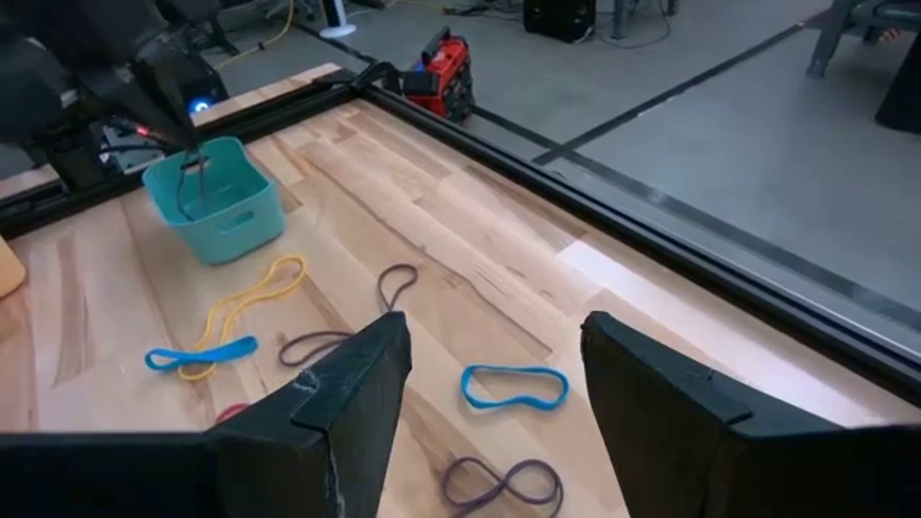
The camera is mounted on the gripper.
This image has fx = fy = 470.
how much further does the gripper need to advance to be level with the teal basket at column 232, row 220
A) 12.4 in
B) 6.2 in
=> A
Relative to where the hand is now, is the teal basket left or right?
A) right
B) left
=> B
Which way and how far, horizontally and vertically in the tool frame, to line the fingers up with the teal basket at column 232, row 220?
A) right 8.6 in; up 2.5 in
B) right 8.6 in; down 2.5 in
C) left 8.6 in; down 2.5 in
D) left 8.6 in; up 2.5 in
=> C
